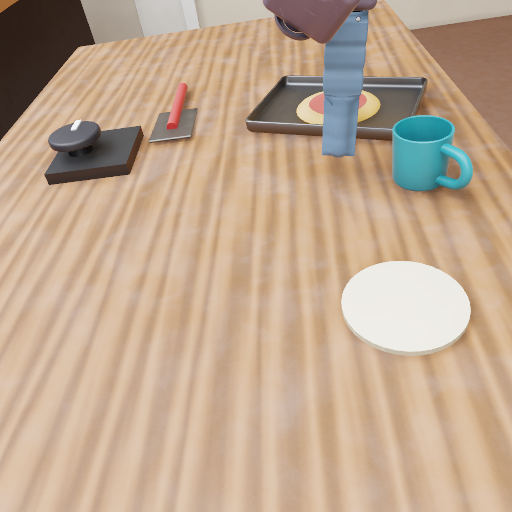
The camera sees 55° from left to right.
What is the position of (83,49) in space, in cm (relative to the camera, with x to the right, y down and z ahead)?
(-39.2, -47.0, 110.6)

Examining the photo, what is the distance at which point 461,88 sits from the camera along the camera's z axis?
8.155 ft

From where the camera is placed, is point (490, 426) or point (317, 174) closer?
point (490, 426)

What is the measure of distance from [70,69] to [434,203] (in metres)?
0.832

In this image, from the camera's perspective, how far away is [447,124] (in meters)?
0.498

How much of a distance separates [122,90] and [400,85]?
48.0cm

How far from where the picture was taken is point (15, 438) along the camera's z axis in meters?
0.355

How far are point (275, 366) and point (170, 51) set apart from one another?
832 mm

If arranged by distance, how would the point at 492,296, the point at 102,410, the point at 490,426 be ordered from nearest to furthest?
the point at 490,426 < the point at 102,410 < the point at 492,296

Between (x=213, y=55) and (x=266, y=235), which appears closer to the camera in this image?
(x=266, y=235)

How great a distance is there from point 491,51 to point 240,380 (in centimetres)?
305.7

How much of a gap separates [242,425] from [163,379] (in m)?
0.077

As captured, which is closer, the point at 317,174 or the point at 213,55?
the point at 317,174

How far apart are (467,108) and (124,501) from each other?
0.601 metres

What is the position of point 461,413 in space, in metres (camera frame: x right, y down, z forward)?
(0.136, 0.104, 0.321)

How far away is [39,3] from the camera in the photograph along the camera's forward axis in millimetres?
1880

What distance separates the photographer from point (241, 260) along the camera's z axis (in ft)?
1.542

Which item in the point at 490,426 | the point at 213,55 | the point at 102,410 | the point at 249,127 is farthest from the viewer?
the point at 213,55

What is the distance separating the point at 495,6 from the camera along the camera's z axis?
3.171m

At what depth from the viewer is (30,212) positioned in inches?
23.39

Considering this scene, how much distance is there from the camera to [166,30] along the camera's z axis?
10.554 ft

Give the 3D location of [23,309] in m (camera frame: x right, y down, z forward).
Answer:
(-0.220, 0.051, 0.461)

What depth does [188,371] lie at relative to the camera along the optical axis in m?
0.379
